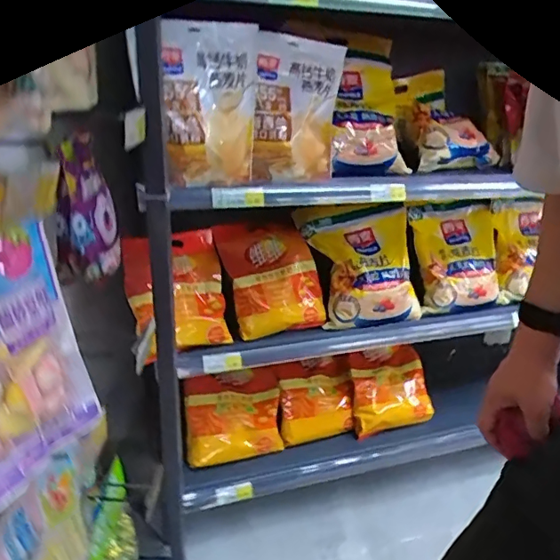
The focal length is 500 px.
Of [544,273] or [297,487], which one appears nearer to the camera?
[544,273]

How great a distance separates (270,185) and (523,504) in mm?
689

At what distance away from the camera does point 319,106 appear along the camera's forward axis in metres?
1.053

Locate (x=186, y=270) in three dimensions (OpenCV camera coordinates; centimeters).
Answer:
(-21.1, -2.1, 112.7)

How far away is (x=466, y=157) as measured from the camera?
126.6cm

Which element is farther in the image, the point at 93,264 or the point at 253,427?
the point at 253,427

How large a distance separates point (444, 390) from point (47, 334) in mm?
1350

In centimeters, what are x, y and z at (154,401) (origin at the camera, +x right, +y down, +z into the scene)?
(-38.2, 36.9, 152.3)

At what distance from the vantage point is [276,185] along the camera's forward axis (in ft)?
3.321

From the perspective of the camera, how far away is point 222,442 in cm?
123.3

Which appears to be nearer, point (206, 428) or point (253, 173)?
point (253, 173)

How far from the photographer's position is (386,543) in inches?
49.52

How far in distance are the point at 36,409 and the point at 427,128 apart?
1099 mm

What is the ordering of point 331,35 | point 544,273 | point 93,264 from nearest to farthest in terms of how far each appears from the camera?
1. point 544,273
2. point 93,264
3. point 331,35

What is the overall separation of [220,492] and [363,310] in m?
0.544

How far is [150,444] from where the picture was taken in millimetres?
1538

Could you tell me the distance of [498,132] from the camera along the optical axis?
4.678ft

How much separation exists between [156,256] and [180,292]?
0.975ft

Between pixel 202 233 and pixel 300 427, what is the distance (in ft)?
1.816

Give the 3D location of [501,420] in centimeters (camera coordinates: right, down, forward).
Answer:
(26.6, 16.9, 60.0)

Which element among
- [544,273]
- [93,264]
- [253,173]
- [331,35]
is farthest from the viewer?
[331,35]

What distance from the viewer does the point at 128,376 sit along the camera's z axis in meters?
1.382

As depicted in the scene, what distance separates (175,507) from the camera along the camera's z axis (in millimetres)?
1141
